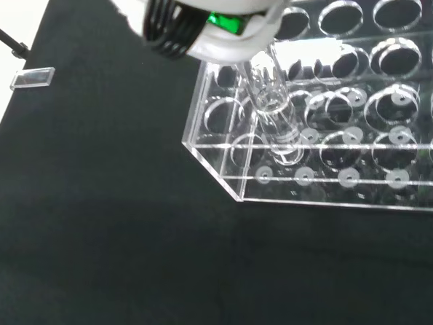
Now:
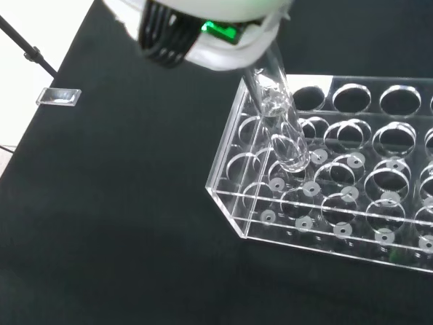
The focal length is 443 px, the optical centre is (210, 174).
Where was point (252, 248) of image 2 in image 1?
[250, 209]
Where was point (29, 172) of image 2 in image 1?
[8, 161]
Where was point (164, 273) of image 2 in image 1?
[157, 249]
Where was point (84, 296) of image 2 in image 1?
[74, 284]
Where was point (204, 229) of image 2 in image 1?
[196, 197]
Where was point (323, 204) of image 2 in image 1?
[322, 149]
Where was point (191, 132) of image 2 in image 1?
[173, 94]
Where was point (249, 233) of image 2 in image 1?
[245, 195]
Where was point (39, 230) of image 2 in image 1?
[23, 220]
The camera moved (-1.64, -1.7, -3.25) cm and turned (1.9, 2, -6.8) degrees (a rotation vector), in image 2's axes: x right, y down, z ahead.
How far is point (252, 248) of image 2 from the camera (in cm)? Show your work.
Same point in image 1: (250, 209)
Lens distortion: small
Corrected for the turn = (250, 209) rotated by (-1.9, -2, 6.8) degrees = (229, 227)
Shift in x = 229 - 252 = -23 px
Pixels from centre = 229 - 210 = 19 px
Depth = (focal length · move right - pixels from centre · move ahead) / shift = (443 · (-1.64) - 19 · (-3.25)) / (-23) = (-726.52 - (-61.75)) / (-23) = -664.77 / (-23) = 28.9 cm
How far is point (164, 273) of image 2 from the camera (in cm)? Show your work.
Same point in image 1: (157, 249)
Lens distortion: small
Corrected for the turn = (157, 249) rotated by (-1.9, -2, 6.8) degrees = (131, 257)
Shift in x = 131 - 164 = -33 px
Pixels from centre = 131 - 210 = -79 px
Depth = (focal length · move right - pixels from centre · move ahead) / shift = (443 · (-1.64) - (-79) · (-3.25)) / (-33) = (-726.52 - 256.75) / (-33) = -983.27 / (-33) = 29.8 cm
